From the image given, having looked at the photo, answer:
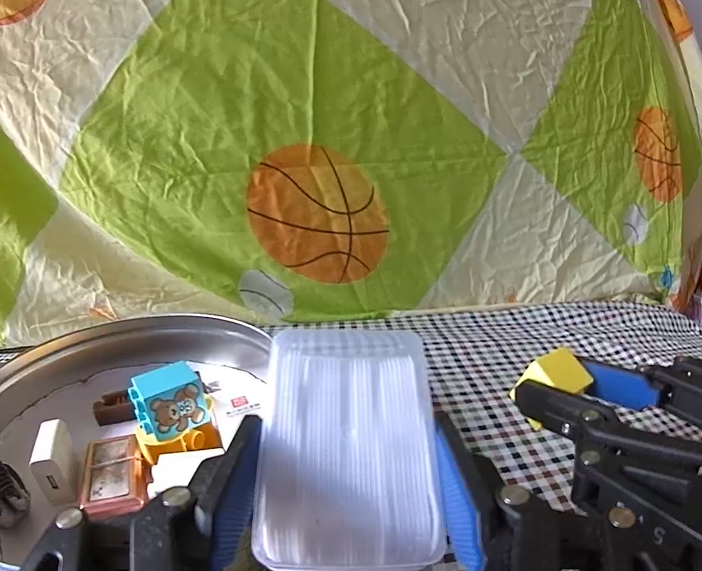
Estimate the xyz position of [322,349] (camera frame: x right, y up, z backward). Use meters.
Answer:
(-0.009, -0.021, -0.123)

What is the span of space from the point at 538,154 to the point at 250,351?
414 millimetres

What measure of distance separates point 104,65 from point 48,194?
16.9 cm

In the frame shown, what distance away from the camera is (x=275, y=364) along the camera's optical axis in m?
0.117

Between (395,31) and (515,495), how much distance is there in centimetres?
43.6

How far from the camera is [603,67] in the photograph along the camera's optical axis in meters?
0.395

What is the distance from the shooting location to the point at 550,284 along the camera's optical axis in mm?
485

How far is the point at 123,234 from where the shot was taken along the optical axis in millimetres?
377

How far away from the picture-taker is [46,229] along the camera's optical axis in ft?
1.163

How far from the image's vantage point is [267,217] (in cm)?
39.5

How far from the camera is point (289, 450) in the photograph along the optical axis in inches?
3.85

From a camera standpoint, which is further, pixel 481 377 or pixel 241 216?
pixel 241 216

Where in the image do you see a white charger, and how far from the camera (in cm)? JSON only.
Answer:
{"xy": [51, 452], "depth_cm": 15.8}

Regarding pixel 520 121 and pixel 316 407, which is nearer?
pixel 316 407

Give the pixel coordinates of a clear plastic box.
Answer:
(350, 449)

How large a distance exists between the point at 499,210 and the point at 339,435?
0.413 m

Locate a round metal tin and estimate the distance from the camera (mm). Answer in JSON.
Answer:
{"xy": [109, 338], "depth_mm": 301}

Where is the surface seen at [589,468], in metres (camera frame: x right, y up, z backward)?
(0.073, -0.053, -0.088)

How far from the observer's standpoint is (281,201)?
392 mm

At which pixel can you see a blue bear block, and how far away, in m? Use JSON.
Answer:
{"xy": [169, 407], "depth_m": 0.193}

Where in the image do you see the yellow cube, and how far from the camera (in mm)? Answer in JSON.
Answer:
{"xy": [558, 375], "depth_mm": 153}

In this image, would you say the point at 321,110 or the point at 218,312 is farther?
the point at 218,312
